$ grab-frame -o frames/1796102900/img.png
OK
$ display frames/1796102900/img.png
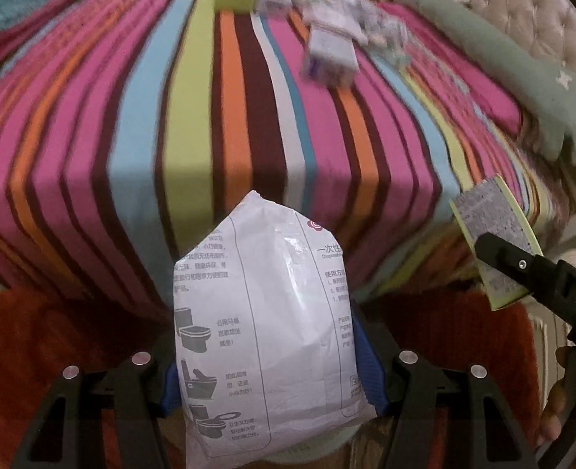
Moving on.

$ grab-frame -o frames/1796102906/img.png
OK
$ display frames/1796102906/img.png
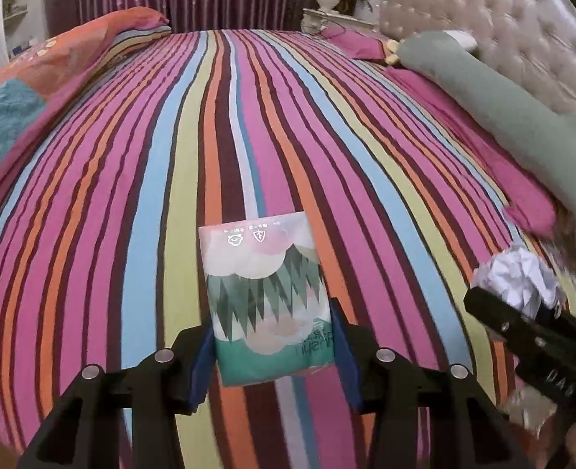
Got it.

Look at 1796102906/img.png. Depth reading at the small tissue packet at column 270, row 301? 0.093 metres.
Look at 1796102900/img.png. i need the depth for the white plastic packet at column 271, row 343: 0.079 metres.
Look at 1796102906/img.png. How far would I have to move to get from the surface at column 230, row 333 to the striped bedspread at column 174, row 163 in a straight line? 0.264 metres.
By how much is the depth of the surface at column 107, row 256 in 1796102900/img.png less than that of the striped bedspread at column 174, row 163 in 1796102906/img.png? 0.108 metres.
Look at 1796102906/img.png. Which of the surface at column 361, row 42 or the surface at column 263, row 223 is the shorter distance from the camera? The surface at column 263, row 223.
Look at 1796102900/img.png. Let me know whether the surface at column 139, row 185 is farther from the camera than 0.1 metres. Yes.
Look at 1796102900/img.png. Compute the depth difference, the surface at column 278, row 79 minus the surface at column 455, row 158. -0.047 metres.
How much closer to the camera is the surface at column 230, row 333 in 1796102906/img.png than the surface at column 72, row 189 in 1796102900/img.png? 0.039 metres.
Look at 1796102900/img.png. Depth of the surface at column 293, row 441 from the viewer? 0.073 metres.
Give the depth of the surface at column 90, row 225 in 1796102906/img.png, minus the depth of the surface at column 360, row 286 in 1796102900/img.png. -0.142 metres.
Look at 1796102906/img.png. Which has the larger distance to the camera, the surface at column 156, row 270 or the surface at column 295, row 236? The surface at column 156, row 270.
